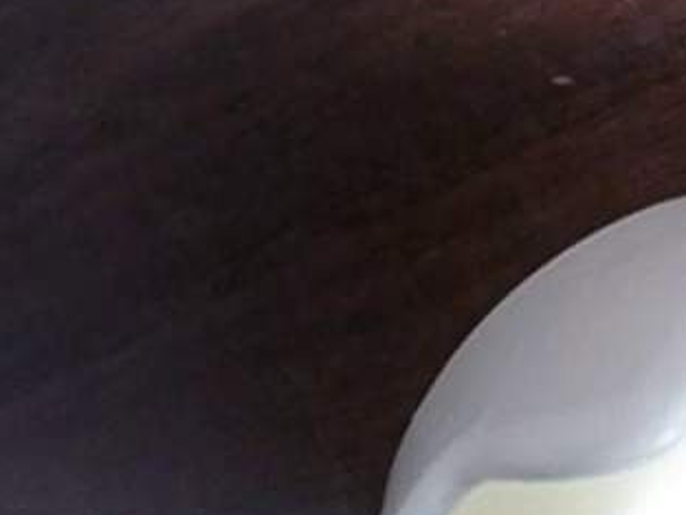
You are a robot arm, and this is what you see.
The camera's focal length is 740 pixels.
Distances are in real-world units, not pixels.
need distance the point at (161, 1) to the point at (401, 454) Around 3.2 inches.
From this vantage point, how far off is the point at (93, 419)? Around 4.9 inches.
What's the camera's distance to the point at (401, 454)? Around 4.4 inches.
Compute the norm of the vector from the point at (93, 419) to the point at (447, 335). Around 2.5 inches.
What is the depth value of the point at (447, 335)? Around 4.4 inches.
